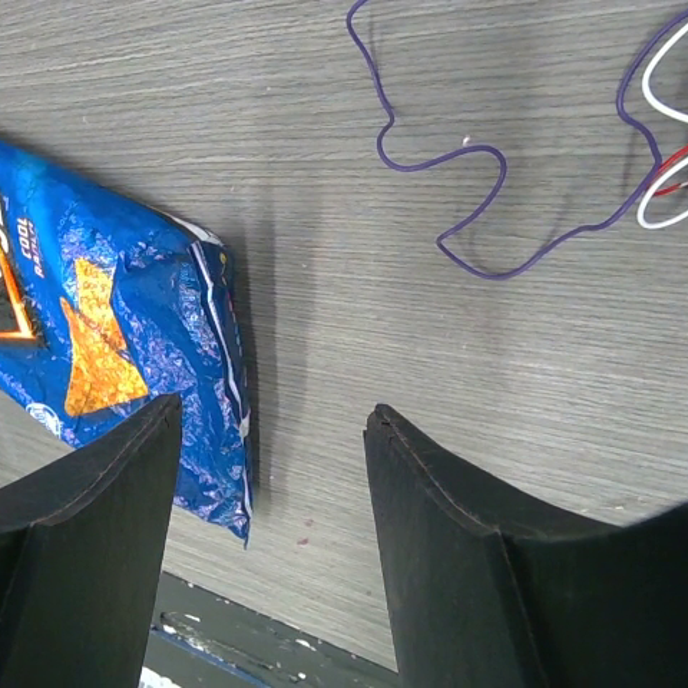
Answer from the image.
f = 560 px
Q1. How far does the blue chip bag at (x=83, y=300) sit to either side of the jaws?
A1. Left 11.0 centimetres.

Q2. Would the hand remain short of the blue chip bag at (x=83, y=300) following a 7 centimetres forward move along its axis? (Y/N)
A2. Y.

